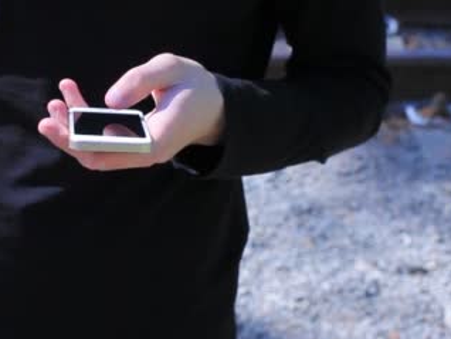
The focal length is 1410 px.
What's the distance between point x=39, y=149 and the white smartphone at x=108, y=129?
16.4cm
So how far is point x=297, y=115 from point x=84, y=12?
20.4cm
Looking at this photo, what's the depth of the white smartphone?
110.9cm
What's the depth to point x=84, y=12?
122.1cm
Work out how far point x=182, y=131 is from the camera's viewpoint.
111.8cm
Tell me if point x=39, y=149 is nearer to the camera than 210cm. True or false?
True
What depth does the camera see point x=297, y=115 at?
119.9cm
